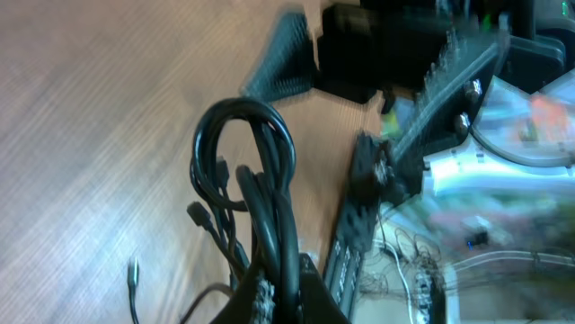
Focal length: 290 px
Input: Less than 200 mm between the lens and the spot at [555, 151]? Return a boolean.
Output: False
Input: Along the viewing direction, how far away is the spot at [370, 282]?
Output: About 1420 mm.
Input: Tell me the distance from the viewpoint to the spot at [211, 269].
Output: About 392 mm.
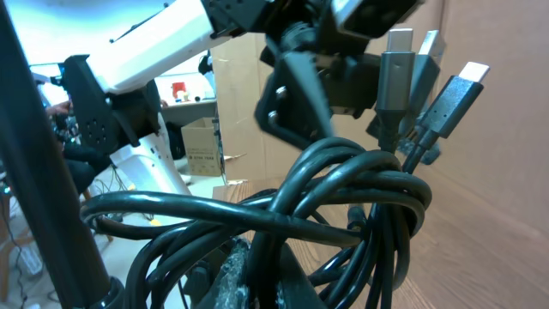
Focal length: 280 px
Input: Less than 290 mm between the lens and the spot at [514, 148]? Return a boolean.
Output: False
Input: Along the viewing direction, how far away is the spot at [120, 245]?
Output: About 2153 mm.
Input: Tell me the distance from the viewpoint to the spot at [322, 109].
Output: About 175 mm.
